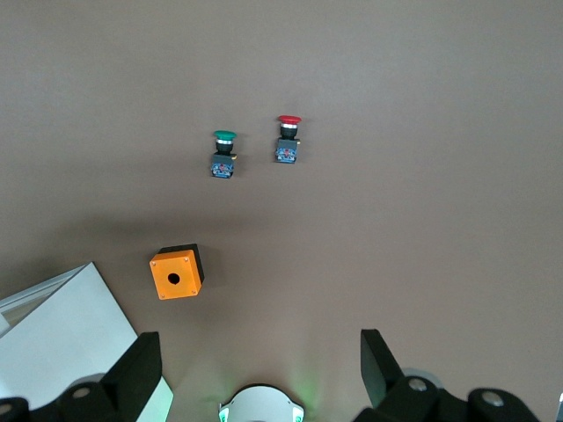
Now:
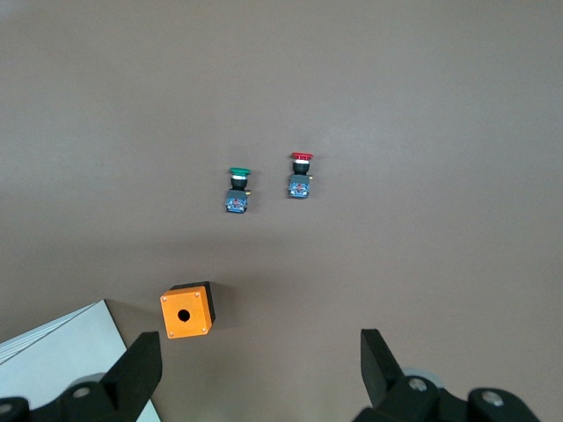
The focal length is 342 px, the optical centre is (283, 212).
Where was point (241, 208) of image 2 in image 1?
[227, 173]
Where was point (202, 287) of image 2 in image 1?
[191, 251]
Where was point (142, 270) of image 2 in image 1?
[129, 233]
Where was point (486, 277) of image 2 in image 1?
[464, 239]
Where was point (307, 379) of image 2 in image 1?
[292, 330]
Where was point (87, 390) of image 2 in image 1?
on the gripper
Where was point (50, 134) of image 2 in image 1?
[14, 90]
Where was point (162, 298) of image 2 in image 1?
[151, 262]
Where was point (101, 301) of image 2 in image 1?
[90, 263]
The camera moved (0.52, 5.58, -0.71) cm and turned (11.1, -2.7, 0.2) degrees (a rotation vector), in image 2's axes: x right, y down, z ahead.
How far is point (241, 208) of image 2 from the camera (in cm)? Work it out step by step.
In image 1: (227, 173)
Lens distortion: small
Without the rotation = (227, 173) rotated by (-11.1, 2.7, -0.2) degrees = (244, 240)
Disparity in y = 240 - 208 = 32 px
Pixels from centre = 240 - 212 = 28 px
Depth = (focal length × move down - pixels from centre × move ahead) / disparity = (342 × 5.58 - 28 × (-0.71)) / 32 = (1908.36 - (-19.88)) / 32 = 1928.24 / 32 = 60.3 cm
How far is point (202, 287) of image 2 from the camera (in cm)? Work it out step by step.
In image 1: (191, 251)
Lens distortion: small
Without the rotation = (191, 251) rotated by (-11.1, 2.7, -0.2) degrees = (205, 320)
Disparity in y = 320 - 287 = 33 px
Pixels from centre = 320 - 212 = 108 px
Depth = (focal length × move down - pixels from centre × move ahead) / disparity = (342 × 5.58 - 108 × (-0.71)) / 33 = (1908.36 - (-76.68)) / 33 = 1985.04 / 33 = 60.2 cm
